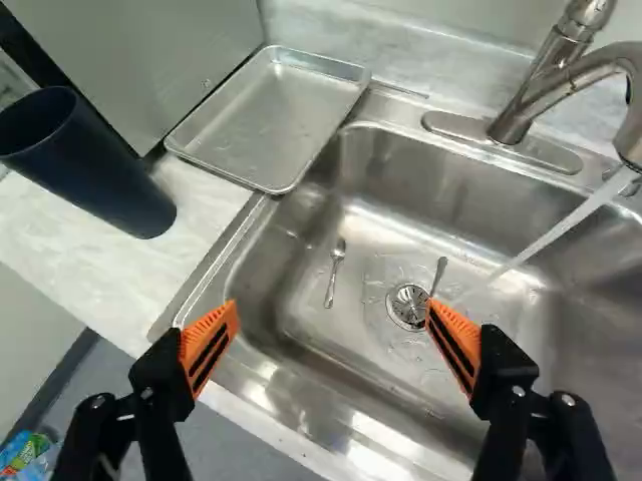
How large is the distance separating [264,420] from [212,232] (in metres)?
0.25

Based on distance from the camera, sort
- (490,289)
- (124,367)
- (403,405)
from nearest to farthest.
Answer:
(403,405), (490,289), (124,367)

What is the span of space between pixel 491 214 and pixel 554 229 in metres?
0.23

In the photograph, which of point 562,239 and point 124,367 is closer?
point 562,239

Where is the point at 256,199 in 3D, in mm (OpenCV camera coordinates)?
(-113, -81, 362)

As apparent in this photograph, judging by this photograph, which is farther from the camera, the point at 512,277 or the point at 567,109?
the point at 512,277

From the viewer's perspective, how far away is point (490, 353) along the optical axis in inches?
4.56

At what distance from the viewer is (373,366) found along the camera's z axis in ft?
1.51

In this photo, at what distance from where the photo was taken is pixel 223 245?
1.099 ft

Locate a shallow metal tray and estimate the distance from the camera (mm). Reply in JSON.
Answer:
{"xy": [270, 115], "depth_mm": 431}

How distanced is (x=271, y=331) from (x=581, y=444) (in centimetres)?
41.1

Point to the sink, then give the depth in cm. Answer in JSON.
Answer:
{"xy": [401, 220], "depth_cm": 56.0}

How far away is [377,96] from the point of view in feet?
1.49

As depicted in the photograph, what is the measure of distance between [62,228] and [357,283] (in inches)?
20.03

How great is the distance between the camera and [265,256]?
0.37 metres

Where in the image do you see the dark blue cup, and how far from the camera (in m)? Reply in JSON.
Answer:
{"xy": [85, 166], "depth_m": 0.219}

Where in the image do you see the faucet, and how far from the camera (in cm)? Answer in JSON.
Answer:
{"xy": [548, 89], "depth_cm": 28.0}

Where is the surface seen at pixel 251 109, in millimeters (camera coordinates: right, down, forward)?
(-147, -266, 438)

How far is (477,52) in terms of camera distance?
0.38 m

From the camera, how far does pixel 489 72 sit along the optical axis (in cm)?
39.3

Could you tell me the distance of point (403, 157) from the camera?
0.45 meters
